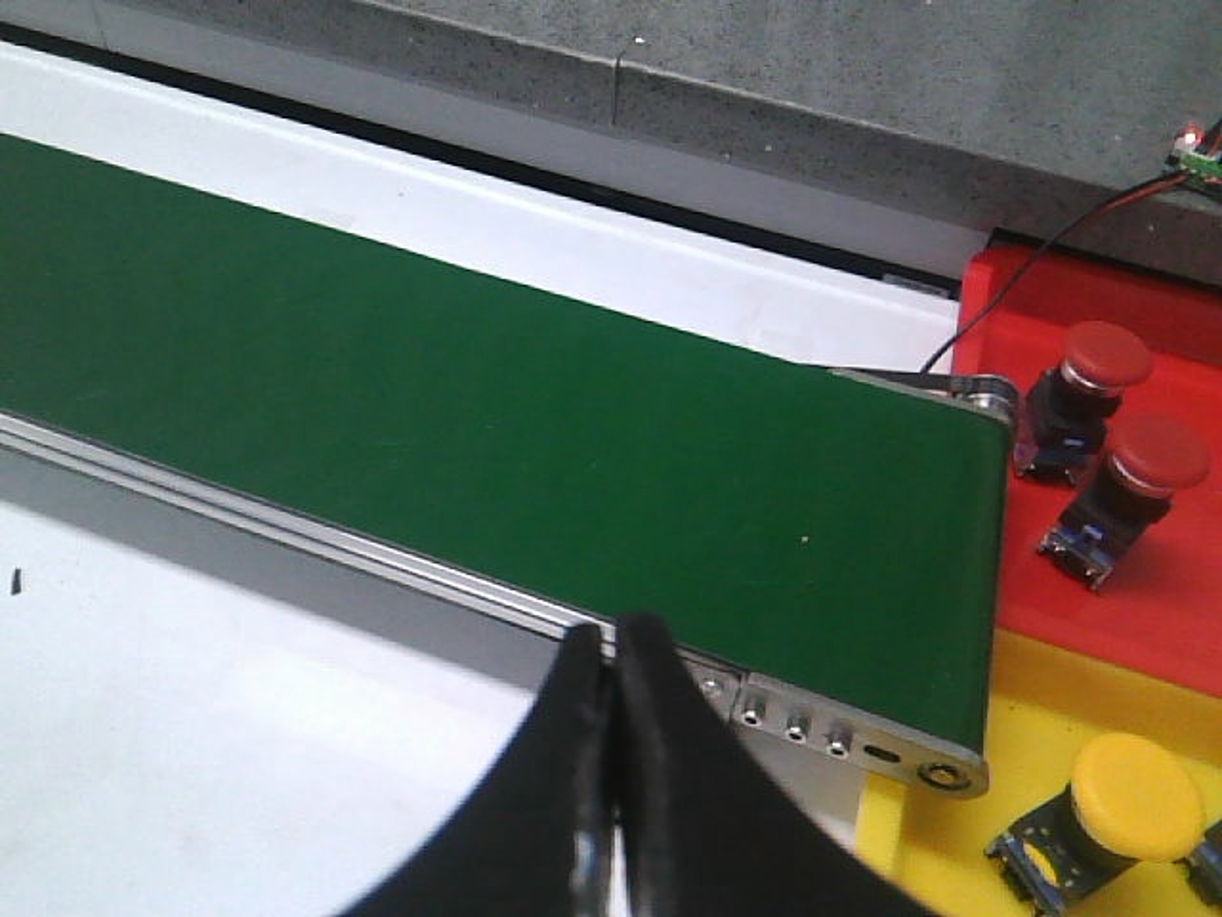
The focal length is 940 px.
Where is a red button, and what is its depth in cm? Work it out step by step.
Pixel: (1104, 352)
Opposite edges: (1066, 355), (1150, 355)
Size in pixels = 1150 - 1066 = 84 px
Actual size ~ 3.5 cm
Depth = focal length * actual size / size in pixels = 940 * 3.5 / 84 = 39.2 cm
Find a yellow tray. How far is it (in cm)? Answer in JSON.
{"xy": [1058, 698], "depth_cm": 37.7}
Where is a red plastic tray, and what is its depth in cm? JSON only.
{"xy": [1152, 621], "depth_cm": 41.2}
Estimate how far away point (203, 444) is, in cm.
35.4
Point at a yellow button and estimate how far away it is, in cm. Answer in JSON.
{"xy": [1135, 793], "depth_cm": 28.3}
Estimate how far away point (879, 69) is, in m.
0.53
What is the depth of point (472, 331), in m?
0.40
